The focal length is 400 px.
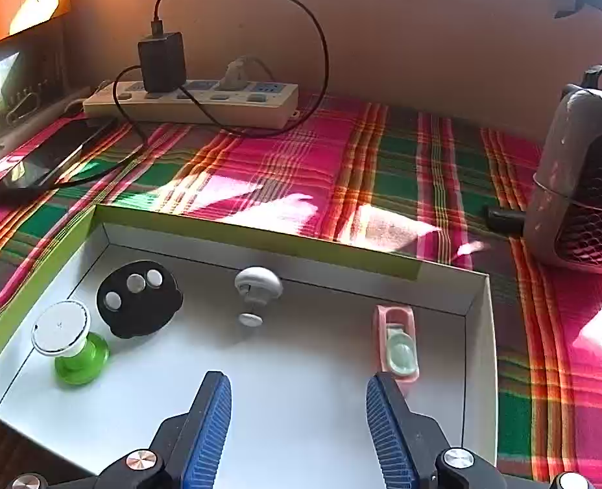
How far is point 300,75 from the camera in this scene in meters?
0.47

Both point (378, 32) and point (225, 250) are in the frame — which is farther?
point (378, 32)

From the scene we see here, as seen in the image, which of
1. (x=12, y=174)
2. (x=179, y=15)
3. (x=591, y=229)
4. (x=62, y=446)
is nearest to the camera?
(x=62, y=446)

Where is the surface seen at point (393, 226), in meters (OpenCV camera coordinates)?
(0.065, -0.013, 0.275)

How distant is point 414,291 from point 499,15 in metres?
0.35

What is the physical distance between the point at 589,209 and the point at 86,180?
397 millimetres

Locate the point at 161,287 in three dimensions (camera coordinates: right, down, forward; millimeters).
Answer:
(-75, 22, 206)

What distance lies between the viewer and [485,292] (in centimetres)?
18.9

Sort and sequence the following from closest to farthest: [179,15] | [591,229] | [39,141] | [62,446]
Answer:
[62,446] → [591,229] → [39,141] → [179,15]

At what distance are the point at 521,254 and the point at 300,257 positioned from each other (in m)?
0.17

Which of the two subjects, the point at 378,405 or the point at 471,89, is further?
the point at 471,89

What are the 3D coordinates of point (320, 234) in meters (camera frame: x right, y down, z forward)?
(0.013, -0.007, 0.271)

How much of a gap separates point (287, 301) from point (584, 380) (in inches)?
7.39

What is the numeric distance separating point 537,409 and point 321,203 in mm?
203

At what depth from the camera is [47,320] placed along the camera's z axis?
16.7 centimetres

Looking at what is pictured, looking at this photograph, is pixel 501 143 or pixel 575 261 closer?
pixel 575 261

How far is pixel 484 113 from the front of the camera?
1.416 feet

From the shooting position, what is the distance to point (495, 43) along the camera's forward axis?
374 mm

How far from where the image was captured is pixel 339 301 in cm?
22.4

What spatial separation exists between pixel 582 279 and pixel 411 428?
0.824 ft

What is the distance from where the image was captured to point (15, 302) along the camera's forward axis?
0.567 ft

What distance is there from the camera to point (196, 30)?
46.4 cm

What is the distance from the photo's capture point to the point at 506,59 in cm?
38.0
